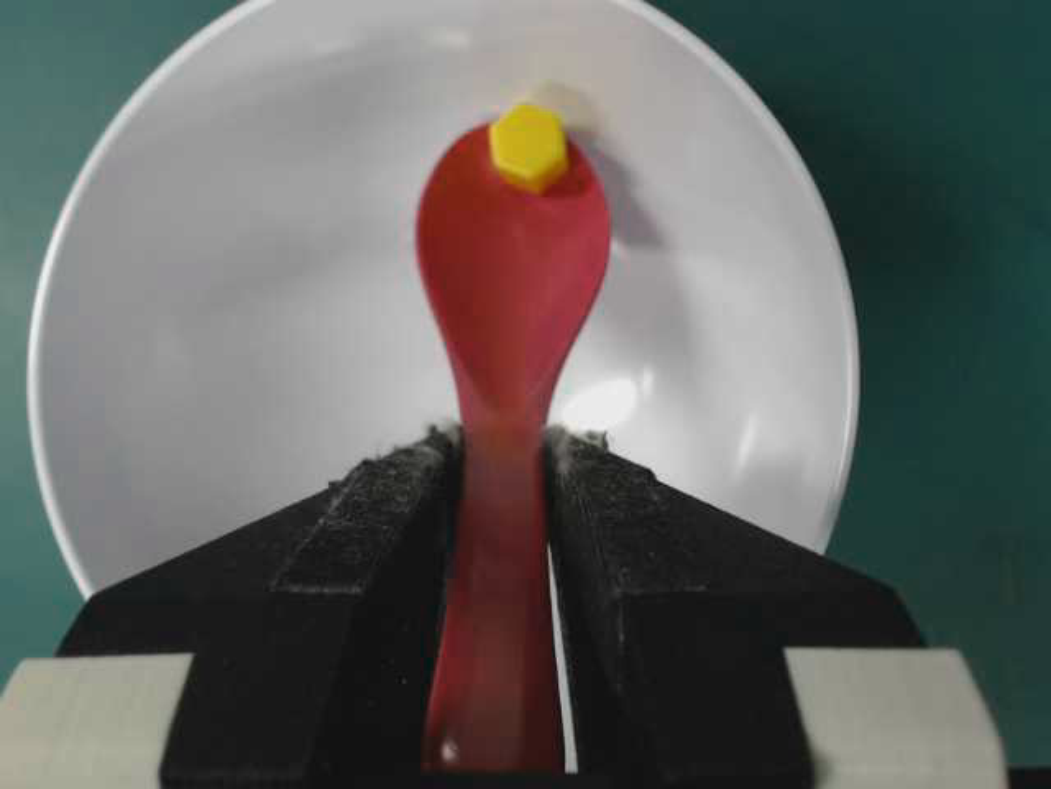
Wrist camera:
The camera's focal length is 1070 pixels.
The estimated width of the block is 1.5 centimeters.
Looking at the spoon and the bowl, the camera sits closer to the spoon.
